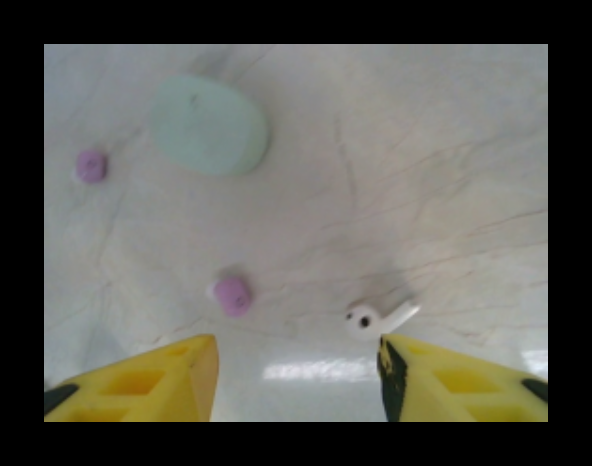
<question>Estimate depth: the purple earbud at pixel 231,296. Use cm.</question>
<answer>16.1</answer>
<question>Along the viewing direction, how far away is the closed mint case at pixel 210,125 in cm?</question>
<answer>13.5</answer>
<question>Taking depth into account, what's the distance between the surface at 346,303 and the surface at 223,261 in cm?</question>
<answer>7.2</answer>
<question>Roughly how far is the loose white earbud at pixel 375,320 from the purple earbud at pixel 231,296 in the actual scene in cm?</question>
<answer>7.2</answer>
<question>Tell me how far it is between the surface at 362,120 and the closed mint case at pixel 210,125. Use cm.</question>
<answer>6.6</answer>
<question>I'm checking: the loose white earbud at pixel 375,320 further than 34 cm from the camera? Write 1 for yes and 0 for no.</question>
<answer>0</answer>
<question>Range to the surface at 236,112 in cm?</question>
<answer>13.0</answer>
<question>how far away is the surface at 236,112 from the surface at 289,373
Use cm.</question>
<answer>13.4</answer>
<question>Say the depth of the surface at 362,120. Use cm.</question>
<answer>13.4</answer>
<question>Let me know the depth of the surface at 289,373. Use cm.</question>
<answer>16.7</answer>
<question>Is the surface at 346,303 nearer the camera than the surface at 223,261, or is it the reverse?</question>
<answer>surface at 346,303</answer>
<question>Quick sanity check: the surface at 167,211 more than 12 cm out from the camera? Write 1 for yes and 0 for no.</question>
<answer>1</answer>
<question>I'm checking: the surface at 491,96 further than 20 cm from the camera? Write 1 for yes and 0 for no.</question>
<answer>0</answer>
